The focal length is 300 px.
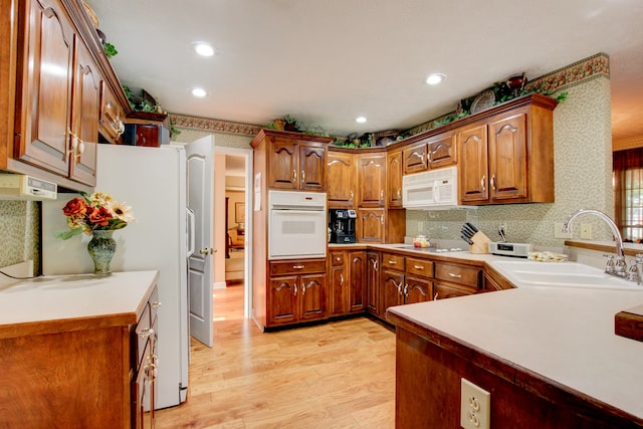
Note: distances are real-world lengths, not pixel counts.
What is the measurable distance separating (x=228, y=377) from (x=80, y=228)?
1499 millimetres

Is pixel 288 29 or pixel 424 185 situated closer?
pixel 288 29

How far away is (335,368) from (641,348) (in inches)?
84.0

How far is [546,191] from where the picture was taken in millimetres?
2398

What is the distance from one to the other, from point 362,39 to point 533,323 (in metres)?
1.92

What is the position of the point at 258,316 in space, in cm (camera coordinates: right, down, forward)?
(-71, 117, 344)

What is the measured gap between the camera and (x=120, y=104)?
232 cm

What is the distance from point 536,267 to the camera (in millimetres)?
2066

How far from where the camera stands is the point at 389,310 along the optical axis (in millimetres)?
954

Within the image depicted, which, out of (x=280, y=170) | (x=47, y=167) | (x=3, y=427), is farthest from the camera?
(x=280, y=170)

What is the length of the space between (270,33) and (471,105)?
6.60 feet

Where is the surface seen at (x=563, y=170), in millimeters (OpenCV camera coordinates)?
(1905, -348, 2385)

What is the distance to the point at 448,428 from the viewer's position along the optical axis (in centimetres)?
73

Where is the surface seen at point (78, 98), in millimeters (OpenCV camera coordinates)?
(-1129, -537, 1407)

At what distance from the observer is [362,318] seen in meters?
3.68

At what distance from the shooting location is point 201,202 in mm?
2807

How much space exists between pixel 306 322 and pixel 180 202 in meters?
2.07

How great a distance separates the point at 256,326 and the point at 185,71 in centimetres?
266

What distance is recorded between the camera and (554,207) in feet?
8.01

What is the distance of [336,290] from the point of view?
355 cm

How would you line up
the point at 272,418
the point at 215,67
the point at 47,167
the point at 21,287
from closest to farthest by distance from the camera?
the point at 47,167, the point at 21,287, the point at 272,418, the point at 215,67

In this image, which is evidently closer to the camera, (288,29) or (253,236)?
(288,29)

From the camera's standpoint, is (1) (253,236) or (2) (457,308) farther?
(1) (253,236)
